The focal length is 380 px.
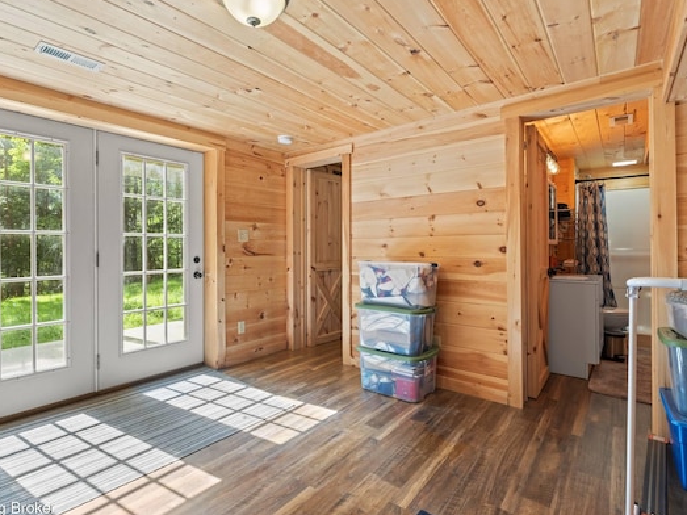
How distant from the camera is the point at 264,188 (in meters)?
4.06

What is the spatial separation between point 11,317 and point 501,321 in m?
3.45

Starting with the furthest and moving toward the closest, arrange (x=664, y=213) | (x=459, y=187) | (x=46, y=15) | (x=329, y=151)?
(x=329, y=151) > (x=459, y=187) > (x=664, y=213) > (x=46, y=15)

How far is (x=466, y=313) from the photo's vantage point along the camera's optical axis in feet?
9.98

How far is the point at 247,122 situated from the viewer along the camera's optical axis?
319 cm

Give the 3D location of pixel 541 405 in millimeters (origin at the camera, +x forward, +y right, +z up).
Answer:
(2869, 1457, -1089)

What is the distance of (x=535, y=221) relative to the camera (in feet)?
10.2

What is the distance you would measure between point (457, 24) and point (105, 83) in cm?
214

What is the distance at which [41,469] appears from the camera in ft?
6.42

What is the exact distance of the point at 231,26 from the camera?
1767 millimetres

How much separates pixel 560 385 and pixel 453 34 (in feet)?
9.49

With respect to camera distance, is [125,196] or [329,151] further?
[329,151]

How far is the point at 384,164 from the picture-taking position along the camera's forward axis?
11.4 ft

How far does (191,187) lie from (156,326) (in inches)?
52.2

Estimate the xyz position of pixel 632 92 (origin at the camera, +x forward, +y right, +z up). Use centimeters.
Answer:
(234, 174, 100)

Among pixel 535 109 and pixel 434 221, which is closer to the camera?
pixel 535 109

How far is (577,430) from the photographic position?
2.49 metres

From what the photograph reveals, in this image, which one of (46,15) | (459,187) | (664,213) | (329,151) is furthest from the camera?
(329,151)

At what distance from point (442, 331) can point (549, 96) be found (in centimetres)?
189

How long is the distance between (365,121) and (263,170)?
1379 mm

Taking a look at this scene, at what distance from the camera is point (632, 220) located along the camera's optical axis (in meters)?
5.19

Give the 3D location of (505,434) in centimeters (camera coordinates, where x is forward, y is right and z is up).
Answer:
(242, 100, -110)
